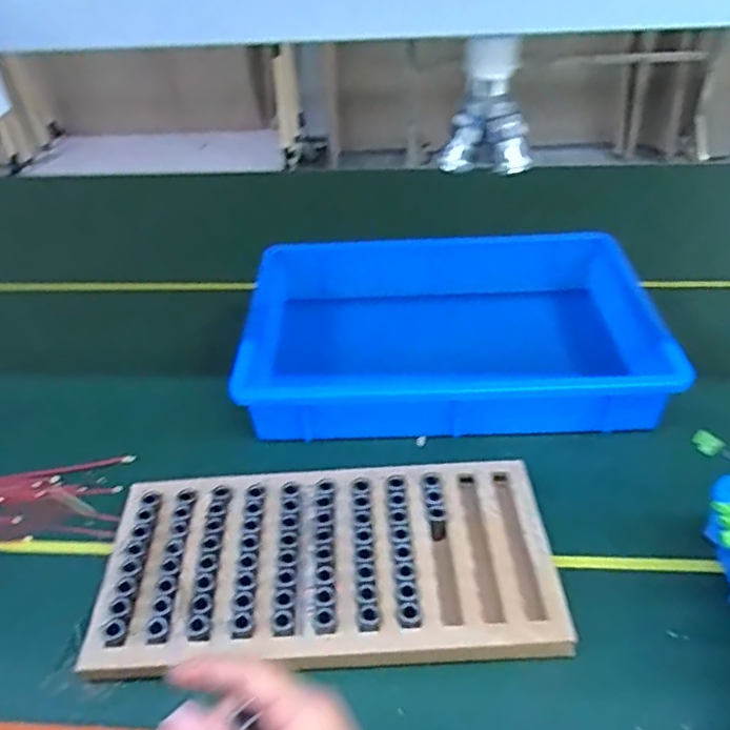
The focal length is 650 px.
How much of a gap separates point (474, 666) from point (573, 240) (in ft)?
1.72

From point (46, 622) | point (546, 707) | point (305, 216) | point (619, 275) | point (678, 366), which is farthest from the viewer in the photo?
point (305, 216)

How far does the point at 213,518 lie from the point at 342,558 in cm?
11.9

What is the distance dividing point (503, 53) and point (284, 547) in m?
0.40

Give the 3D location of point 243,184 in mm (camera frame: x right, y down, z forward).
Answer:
(-214, -318, 1146)

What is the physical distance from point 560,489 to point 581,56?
8.012 ft

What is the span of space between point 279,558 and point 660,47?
2616mm

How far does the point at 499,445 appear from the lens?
64.5 centimetres

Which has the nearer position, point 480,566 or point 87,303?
point 480,566

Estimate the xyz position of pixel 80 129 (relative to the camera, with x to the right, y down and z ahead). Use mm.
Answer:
(-1137, -940, 2597)

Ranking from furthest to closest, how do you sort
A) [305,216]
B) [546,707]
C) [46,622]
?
[305,216] > [46,622] > [546,707]

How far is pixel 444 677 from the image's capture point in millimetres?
474

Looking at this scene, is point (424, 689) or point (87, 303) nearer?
point (424, 689)

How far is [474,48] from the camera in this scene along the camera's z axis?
1.322 feet

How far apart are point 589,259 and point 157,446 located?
550mm

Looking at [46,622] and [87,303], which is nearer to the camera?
[46,622]

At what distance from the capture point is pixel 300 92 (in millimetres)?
2588

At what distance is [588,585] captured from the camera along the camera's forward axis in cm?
52.3

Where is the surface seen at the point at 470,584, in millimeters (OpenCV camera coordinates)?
(82, 170, 505)

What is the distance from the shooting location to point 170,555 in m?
0.53

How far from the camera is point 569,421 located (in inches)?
25.24

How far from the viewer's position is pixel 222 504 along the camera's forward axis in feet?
1.86

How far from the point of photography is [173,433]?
657 millimetres
